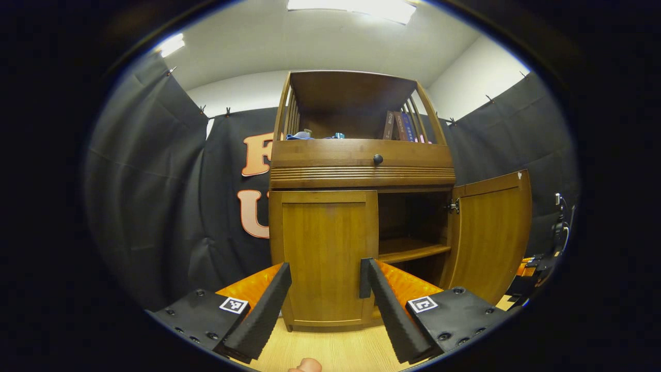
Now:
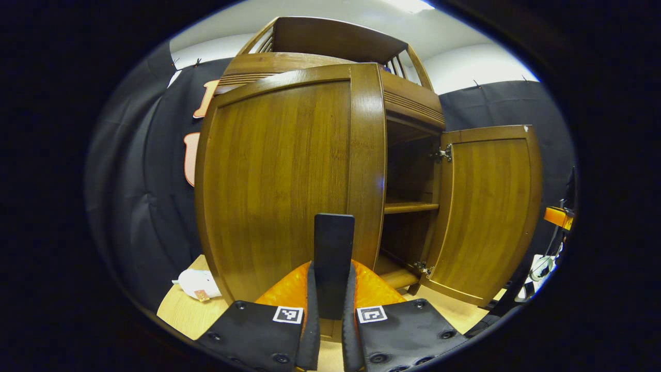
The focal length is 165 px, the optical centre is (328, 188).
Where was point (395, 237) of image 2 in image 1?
[422, 271]
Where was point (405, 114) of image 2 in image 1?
[417, 184]
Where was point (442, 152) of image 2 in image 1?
[452, 205]
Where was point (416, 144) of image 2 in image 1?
[434, 196]
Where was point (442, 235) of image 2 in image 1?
[452, 271]
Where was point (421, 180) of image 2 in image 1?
[439, 227]
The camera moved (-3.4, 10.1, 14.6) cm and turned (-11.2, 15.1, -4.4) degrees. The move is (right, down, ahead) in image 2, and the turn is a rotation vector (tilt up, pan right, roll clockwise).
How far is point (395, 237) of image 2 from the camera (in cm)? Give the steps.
In image 1: (422, 271)
Lens distortion: too large to triangulate
Estimated depth ≈ 54.8 cm
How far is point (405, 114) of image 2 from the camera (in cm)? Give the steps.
In image 1: (417, 184)
Lens distortion: too large to triangulate
Estimated depth ≈ 30.3 cm
